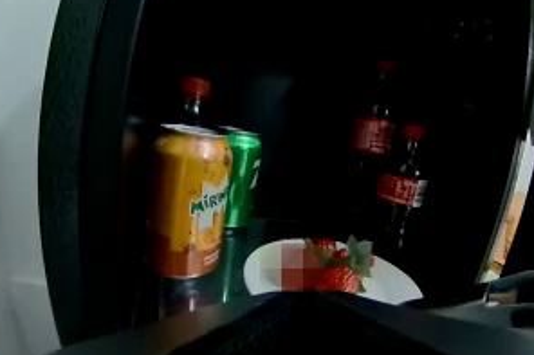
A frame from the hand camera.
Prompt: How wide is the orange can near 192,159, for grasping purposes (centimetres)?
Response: It's about 5.0 centimetres across.

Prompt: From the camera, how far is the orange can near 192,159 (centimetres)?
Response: Its depth is about 17.7 centimetres.

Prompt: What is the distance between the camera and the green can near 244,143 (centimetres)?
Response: I'd say 29.6 centimetres.

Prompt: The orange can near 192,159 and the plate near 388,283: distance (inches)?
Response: It comes to 8.1 inches.

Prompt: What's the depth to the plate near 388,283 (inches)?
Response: 9.2 inches from the camera.

